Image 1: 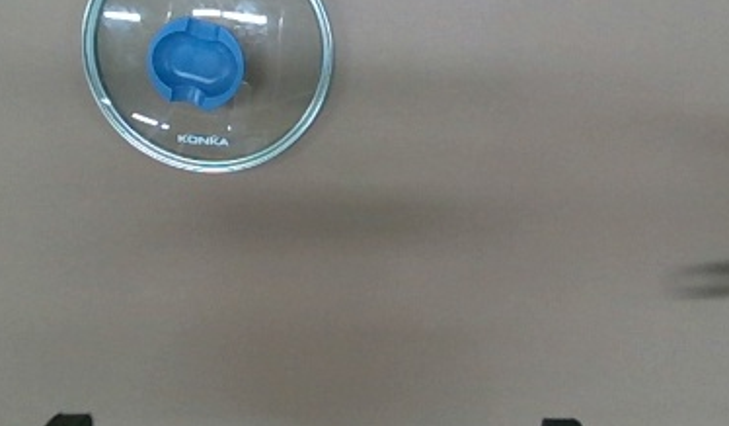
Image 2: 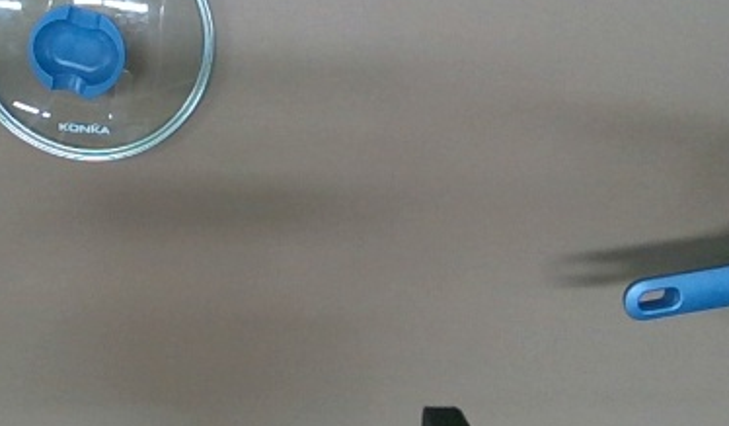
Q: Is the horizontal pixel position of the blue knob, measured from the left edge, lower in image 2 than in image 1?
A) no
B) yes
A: B
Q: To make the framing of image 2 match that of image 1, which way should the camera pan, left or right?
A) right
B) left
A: B
